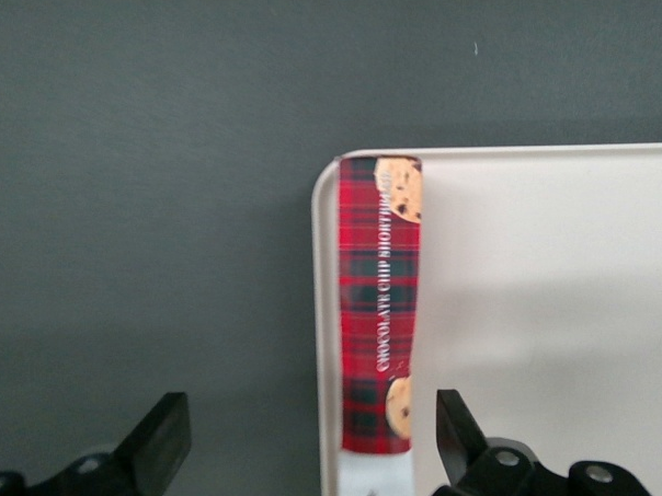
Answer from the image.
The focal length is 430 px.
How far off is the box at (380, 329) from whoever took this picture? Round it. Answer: 20 cm
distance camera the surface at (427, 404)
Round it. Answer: 27 cm
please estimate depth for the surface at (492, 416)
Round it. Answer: 28 cm
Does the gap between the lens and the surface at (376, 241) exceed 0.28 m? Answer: nope
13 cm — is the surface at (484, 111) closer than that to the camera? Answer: nope
